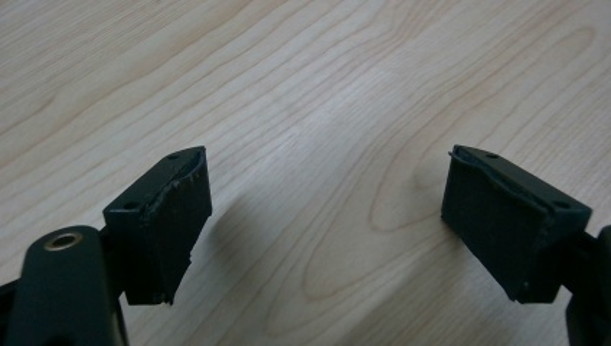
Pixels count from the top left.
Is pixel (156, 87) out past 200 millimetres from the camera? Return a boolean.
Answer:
False
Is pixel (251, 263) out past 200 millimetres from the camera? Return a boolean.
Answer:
False
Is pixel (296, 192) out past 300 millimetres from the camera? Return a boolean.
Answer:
False
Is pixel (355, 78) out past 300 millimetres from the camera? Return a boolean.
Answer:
False
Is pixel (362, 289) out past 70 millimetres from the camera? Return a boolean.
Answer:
True
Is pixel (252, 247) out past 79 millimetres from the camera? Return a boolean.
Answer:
True
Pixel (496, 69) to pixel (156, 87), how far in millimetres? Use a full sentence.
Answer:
From pixel (496, 69) to pixel (156, 87) it is 138 millimetres.
